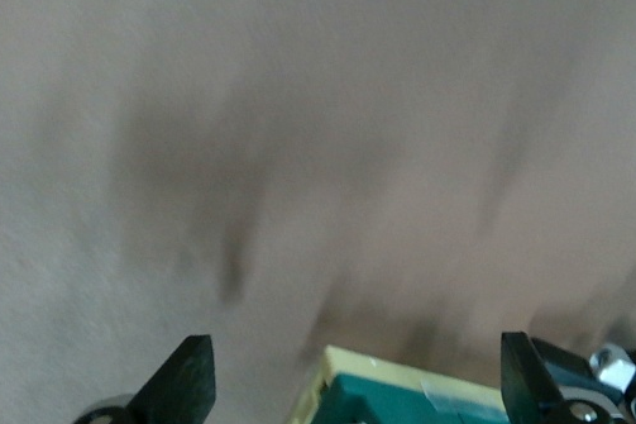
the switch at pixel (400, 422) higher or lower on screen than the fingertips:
lower
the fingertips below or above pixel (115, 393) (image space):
above
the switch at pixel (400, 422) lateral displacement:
right by 14mm
